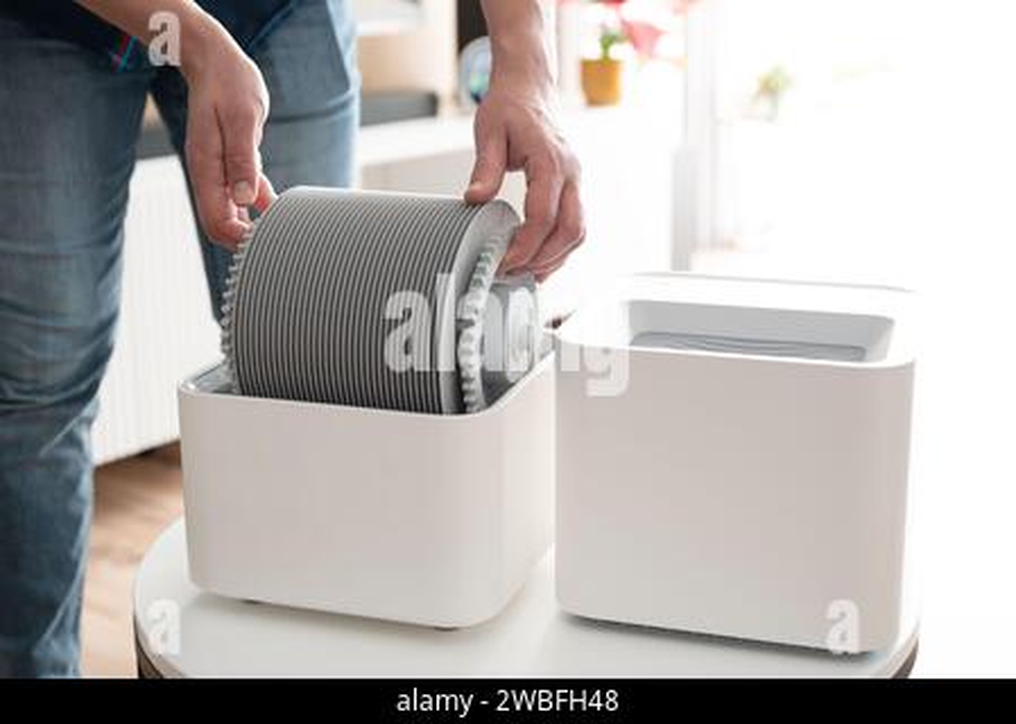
the white round table near (419, 650) overall length: 58 cm
the white round table near (419, 650) range from camera: 174 cm
length of the gray filter cylinder near (379, 304): 23 cm
depth of the gray filter cylinder near (379, 304): 172 cm
